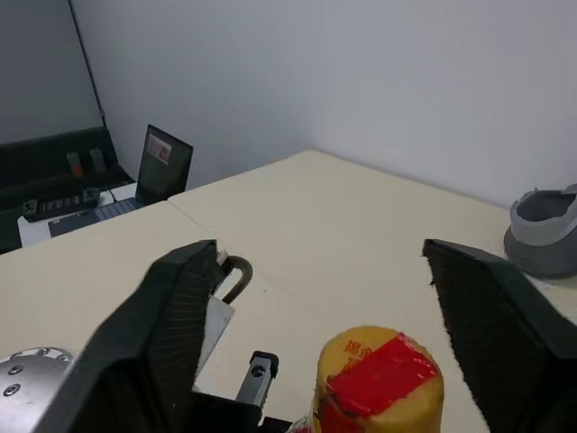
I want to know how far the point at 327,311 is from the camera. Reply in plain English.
About 38.9 centimeters.
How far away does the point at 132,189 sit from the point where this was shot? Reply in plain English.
Looks like 106.5 centimeters.
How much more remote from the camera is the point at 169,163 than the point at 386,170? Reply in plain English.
Roughly 14.6 centimeters farther from the camera.
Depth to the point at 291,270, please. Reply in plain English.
Estimated at 45.7 centimeters.
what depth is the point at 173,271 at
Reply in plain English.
It's roughly 7.3 centimeters from the lens.
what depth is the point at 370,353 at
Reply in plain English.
Its depth is about 9.3 centimeters.
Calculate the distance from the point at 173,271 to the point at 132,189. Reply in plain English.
About 109.0 centimeters, straight-line.
